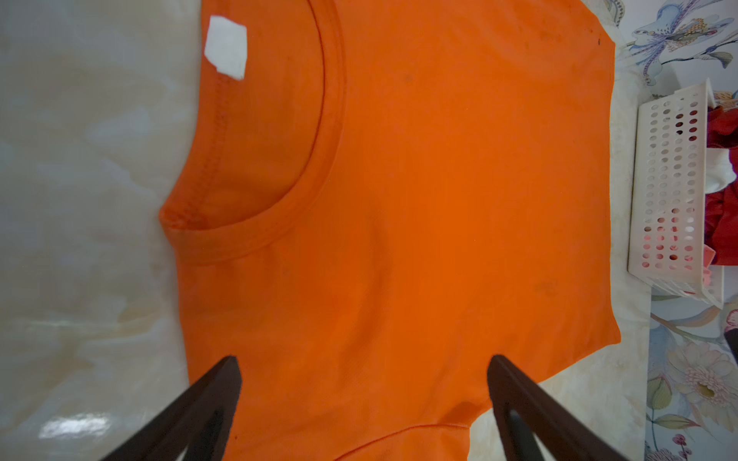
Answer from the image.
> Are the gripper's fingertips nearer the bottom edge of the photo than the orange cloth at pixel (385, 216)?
yes
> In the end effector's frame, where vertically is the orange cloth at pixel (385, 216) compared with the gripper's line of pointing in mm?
up 12
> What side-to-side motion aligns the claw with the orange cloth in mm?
right 14
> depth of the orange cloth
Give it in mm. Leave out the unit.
179
